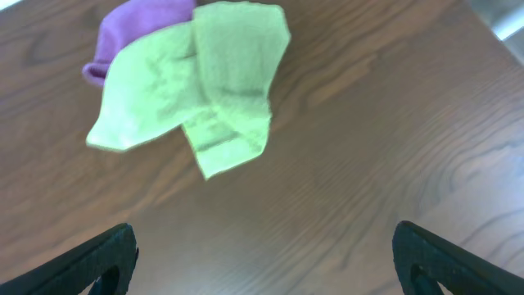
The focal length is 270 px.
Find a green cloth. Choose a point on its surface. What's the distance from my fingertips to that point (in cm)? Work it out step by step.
Where the fingertips would meet: at (259, 244), depth ~ 9.5 cm
Green cloth: at (190, 76), depth ~ 30.8 cm
Forward = object depth - fingertip depth = 30.8 - 9.5 = 21.3 cm
Right of the fingertips ~ -8.0 cm
Down from the fingertips ~ -11.6 cm
Total distance = sqrt(forward**2 + right**2 + down**2) = sqrt(21.3**2 + (-8.0)**2 + (-11.6)**2) = 25.5 cm
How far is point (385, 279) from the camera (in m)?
0.298
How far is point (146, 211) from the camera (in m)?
0.313
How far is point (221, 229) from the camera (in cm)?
30.9
